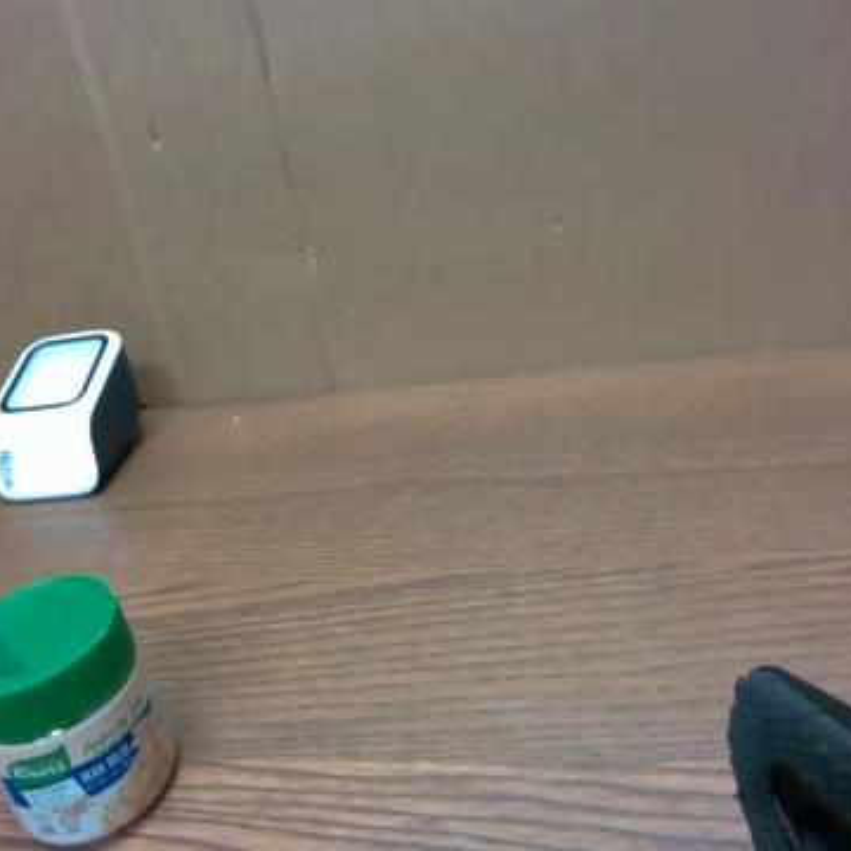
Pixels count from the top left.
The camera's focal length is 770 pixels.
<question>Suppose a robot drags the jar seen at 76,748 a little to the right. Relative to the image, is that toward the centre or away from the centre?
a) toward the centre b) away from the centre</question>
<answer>a)</answer>
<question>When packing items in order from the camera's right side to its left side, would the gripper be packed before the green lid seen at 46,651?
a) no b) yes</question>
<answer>b)</answer>
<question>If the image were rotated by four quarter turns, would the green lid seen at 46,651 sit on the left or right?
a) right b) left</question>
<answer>b)</answer>
